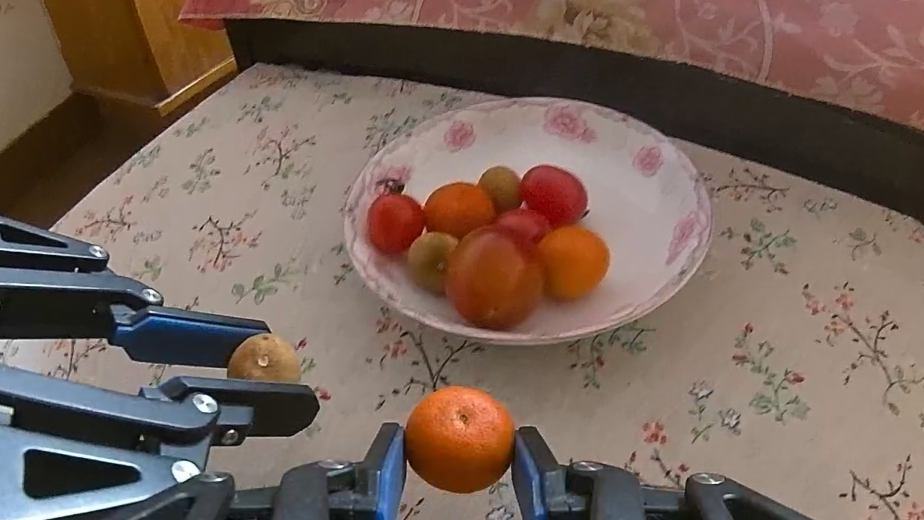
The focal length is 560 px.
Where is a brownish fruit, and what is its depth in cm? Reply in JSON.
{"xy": [427, 257], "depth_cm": 25.0}
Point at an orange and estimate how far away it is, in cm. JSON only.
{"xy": [456, 432], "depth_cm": 13.4}
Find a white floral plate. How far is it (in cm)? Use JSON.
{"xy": [647, 199], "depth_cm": 28.2}
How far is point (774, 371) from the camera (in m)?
0.221
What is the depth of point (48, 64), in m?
0.884
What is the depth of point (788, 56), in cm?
25.8
